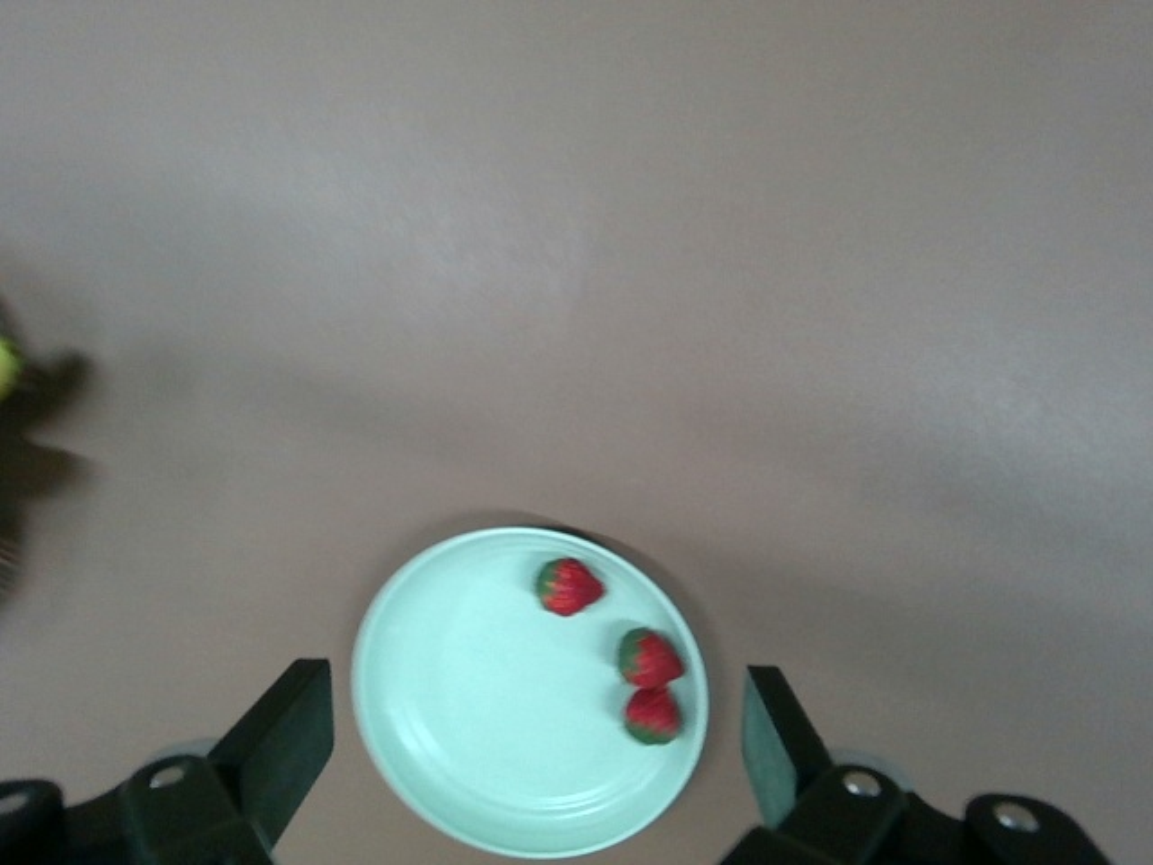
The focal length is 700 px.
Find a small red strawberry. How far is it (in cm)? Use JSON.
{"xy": [651, 712], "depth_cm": 37.6}
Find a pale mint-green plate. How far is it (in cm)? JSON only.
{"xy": [490, 698], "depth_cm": 41.4}
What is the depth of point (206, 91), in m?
0.38
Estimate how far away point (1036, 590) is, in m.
0.37
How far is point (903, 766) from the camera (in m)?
0.39
